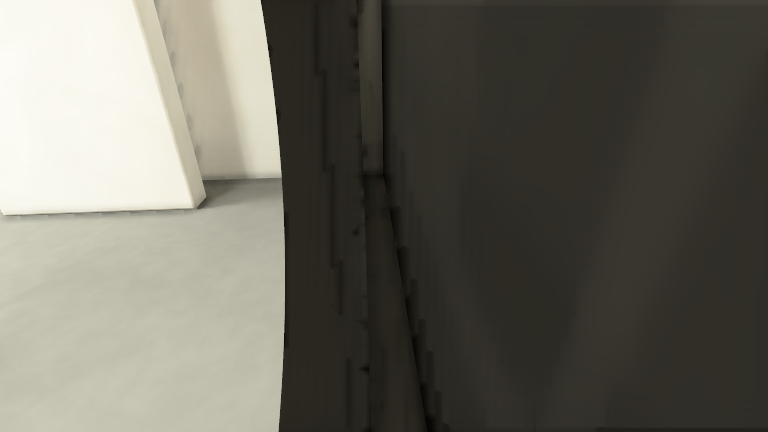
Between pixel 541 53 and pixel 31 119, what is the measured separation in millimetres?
1367

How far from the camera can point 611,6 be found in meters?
0.104

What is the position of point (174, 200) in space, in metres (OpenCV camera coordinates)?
(-0.673, -0.050, 1.124)

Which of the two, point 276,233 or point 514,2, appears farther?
point 276,233

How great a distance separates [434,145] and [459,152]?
100mm

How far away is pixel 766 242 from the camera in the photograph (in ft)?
0.217

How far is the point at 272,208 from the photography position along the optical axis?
1.149 m

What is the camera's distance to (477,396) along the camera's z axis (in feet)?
0.832

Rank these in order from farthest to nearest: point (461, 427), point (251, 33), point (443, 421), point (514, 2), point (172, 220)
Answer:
point (251, 33)
point (172, 220)
point (443, 421)
point (461, 427)
point (514, 2)

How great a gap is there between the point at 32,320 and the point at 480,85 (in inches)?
37.68

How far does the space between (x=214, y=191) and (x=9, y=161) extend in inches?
21.68

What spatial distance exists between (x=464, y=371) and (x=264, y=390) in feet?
1.336

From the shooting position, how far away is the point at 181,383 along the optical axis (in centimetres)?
57.5

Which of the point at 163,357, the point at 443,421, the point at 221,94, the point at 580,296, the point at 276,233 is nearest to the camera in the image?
the point at 580,296

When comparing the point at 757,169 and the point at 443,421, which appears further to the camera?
the point at 443,421

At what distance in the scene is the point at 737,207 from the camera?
0.234 ft

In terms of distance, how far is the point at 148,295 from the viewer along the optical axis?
2.529 ft

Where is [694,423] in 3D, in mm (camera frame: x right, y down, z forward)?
(73, 49, 83)

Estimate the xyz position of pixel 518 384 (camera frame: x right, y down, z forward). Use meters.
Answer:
(0.070, 0.087, 0.182)

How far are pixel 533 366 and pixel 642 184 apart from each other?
4.12 inches

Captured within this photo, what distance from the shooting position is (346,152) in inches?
3.62

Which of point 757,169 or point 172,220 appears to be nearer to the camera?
point 757,169

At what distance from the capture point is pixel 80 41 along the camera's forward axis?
90.6cm
